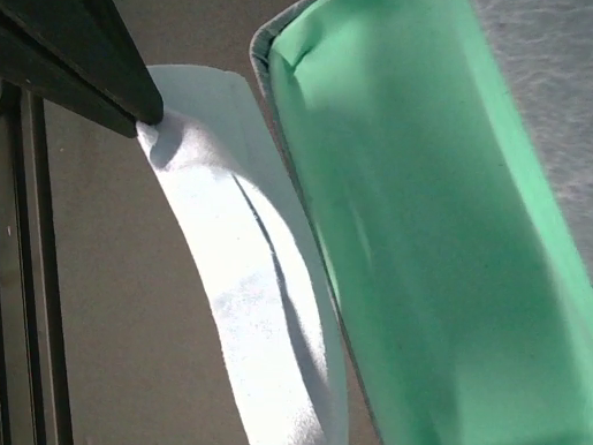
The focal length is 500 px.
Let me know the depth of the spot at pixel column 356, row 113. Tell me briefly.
17.2 centimeters.
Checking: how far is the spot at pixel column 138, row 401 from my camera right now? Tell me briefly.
21.2 centimeters.
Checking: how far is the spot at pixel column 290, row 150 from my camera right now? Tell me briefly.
The camera is 17.4 centimeters from the spot at pixel column 290, row 150.
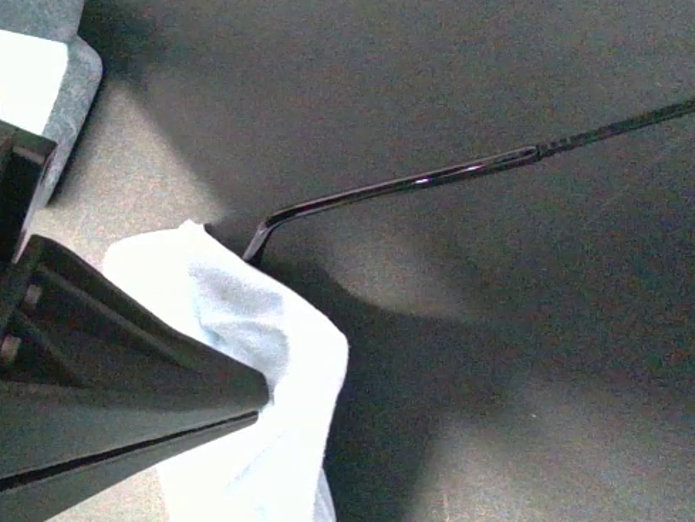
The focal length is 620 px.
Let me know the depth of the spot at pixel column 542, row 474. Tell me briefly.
14.6 centimeters.
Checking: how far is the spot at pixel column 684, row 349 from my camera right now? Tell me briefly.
13.4 centimeters.
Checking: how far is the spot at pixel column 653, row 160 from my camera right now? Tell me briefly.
The camera is 13.4 centimeters from the spot at pixel column 653, row 160.
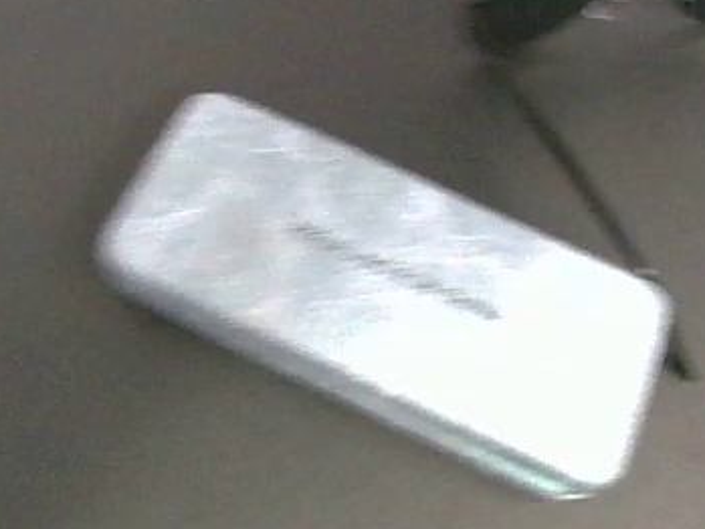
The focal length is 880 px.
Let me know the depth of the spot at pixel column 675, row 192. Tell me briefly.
31.8 centimeters.
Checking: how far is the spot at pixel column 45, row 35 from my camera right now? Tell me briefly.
30.8 centimeters.
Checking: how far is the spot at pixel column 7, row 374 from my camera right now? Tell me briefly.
The camera is 26.5 centimeters from the spot at pixel column 7, row 374.
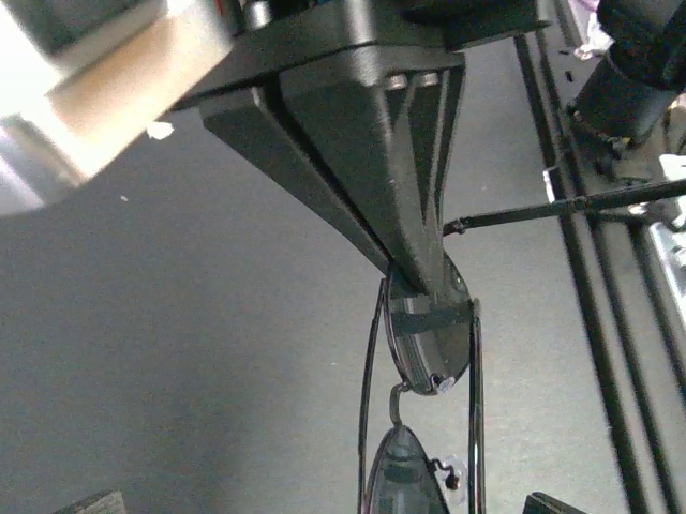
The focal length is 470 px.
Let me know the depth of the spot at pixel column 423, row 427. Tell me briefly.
26.9 centimeters.
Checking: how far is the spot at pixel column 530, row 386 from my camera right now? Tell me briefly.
28.8 centimeters.
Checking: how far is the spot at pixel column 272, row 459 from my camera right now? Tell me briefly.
The camera is 25.4 centimeters from the spot at pixel column 272, row 459.
